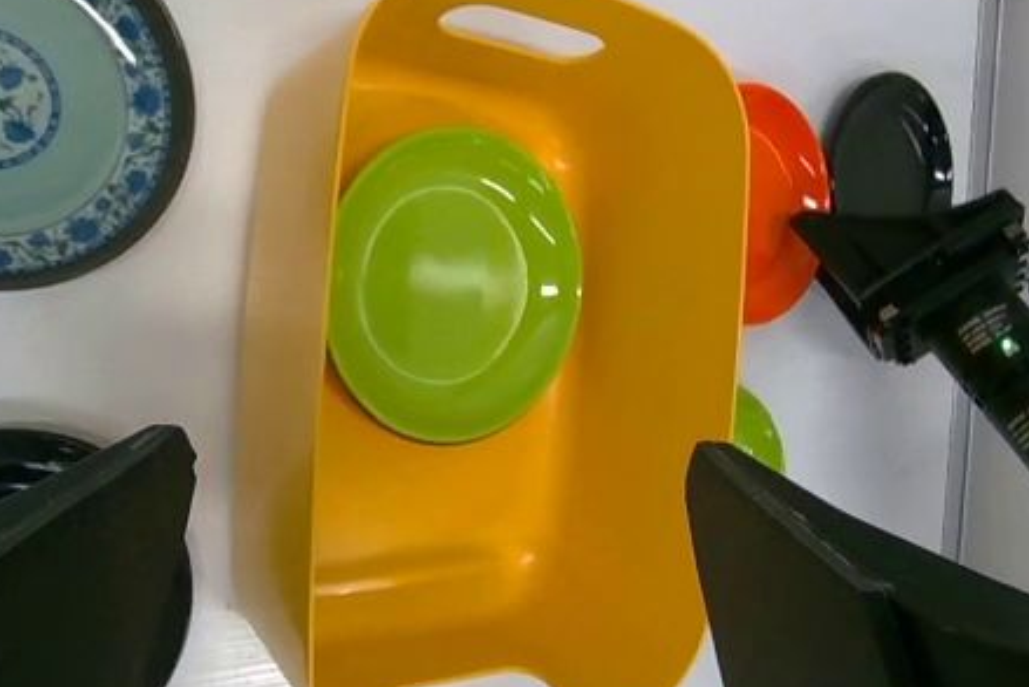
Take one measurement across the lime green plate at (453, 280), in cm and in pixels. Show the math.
Real span ≈ 15.1 cm
Opposite edges: (443, 445), (469, 127)
Apparent span = √((469 − 443)² + (445 − 127)²) = 319 px
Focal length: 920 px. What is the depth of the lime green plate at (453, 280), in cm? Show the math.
Distance from the camera = focal length × real span ÷ apparent span = 920 × 15.1 ÷ 319 = 43.5 cm
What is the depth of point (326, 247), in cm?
31.3
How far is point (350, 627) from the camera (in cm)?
44.7
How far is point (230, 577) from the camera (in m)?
0.423
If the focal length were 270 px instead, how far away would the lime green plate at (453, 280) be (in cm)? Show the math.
Distance from the camera = focal length × real span ÷ apparent span = 270 × 15.1 ÷ 319 = 12.8 cm
